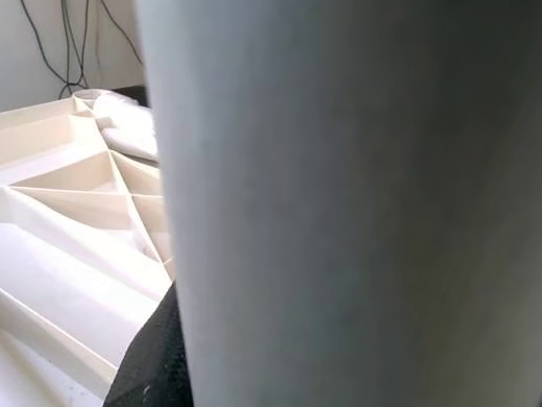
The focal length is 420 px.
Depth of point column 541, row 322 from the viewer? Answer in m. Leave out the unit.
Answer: 0.058
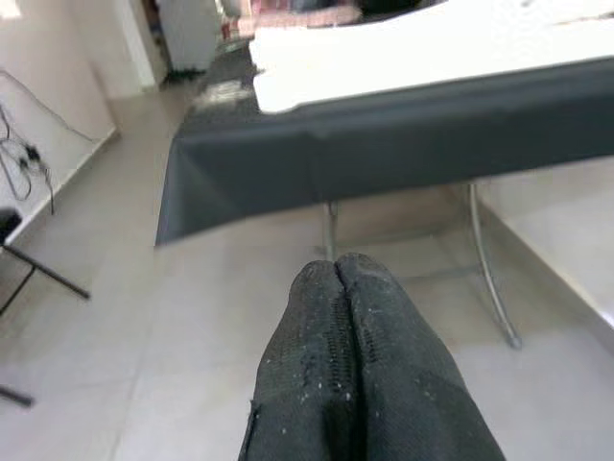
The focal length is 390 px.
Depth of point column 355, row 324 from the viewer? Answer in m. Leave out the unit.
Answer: 0.069
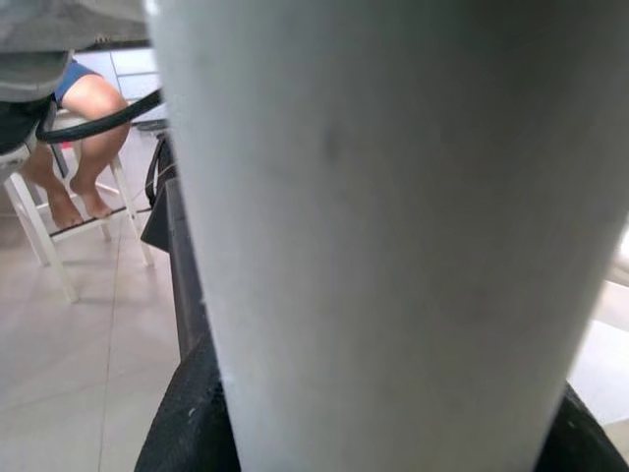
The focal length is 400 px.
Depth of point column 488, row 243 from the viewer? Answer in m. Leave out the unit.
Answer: 0.045
